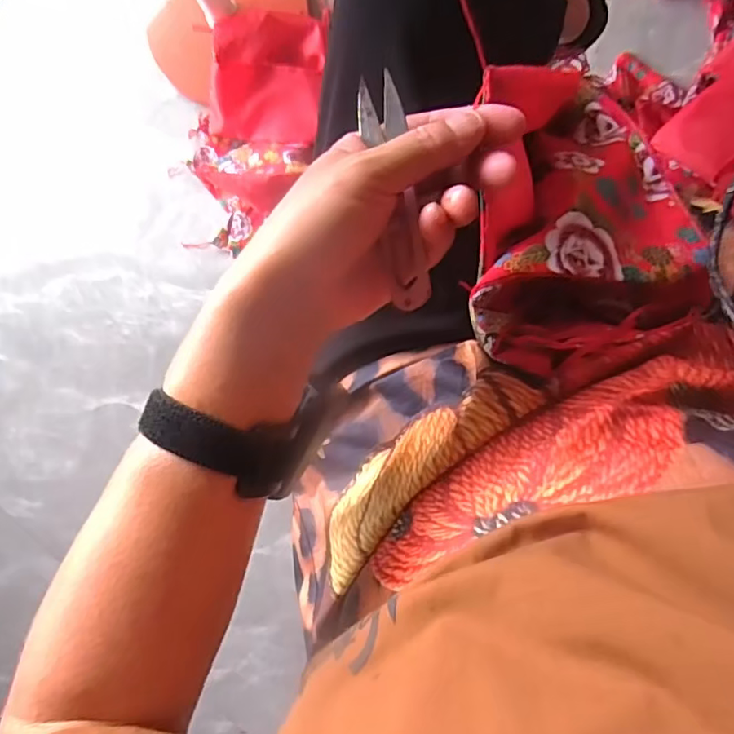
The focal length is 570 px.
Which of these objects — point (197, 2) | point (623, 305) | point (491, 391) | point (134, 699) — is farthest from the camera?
point (197, 2)

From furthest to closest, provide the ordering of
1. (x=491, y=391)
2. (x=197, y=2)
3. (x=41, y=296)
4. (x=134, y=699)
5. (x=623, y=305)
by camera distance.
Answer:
(x=41, y=296) → (x=197, y=2) → (x=623, y=305) → (x=491, y=391) → (x=134, y=699)

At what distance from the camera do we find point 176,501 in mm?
240

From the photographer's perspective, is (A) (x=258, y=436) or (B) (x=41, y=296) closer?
(A) (x=258, y=436)

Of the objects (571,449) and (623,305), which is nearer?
(571,449)

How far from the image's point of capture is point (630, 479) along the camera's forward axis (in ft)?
0.781

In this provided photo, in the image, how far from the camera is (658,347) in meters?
0.312

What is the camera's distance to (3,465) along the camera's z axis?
106.2cm

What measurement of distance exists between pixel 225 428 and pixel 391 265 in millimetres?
109

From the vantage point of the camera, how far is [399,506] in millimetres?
306

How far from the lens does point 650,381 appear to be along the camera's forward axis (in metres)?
0.288

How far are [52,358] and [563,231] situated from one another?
3.252ft

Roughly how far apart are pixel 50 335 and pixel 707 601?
109.5 cm

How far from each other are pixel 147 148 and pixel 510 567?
100.6 cm

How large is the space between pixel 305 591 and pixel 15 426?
3.012 feet

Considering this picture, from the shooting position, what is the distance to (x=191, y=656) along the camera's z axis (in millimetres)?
262

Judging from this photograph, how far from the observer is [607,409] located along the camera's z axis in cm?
26.9

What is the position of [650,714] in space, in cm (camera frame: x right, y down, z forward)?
(8.0, 9.9, 16.3)

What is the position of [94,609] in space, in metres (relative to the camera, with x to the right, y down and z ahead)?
(-0.110, 0.098, 0.232)

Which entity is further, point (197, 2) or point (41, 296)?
point (41, 296)

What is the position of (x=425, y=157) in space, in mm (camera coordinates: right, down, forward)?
(25, -89, 243)

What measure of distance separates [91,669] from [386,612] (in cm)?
11.9

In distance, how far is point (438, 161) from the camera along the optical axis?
246 millimetres
